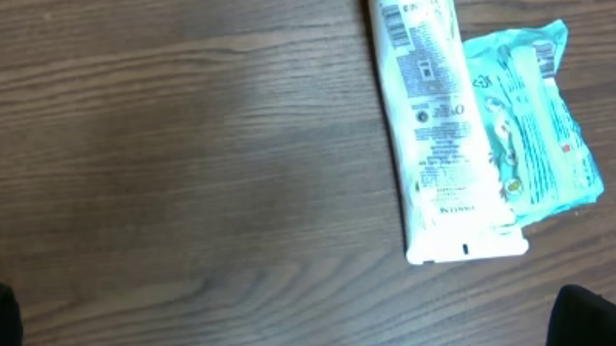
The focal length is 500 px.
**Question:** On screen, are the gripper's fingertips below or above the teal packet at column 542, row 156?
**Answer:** The gripper's fingertips appear below the teal packet at column 542, row 156 in the photo.

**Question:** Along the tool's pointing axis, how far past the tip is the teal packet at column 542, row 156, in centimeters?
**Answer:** The teal packet at column 542, row 156 is 21.0 cm ahead.

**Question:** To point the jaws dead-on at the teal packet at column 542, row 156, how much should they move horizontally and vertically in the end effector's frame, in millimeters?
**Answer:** It's 171 mm right and 80 mm down.

